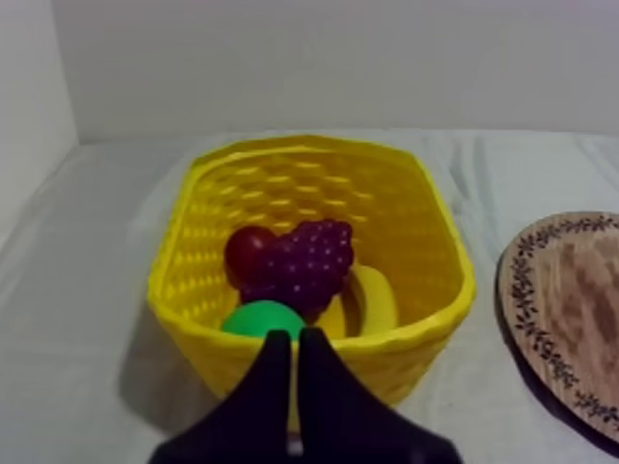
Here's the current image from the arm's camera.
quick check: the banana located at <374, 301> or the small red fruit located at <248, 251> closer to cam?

The closer one is the banana.

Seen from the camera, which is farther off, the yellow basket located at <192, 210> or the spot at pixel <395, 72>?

The spot at pixel <395, 72> is the more distant one.

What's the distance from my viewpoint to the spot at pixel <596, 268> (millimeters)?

I'd say 431 millimeters.

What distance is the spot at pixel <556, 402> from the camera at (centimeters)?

Somewhere near 30.9 centimeters.

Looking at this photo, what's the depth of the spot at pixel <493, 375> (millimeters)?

340 millimeters or so.

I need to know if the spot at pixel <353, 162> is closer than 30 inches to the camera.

yes

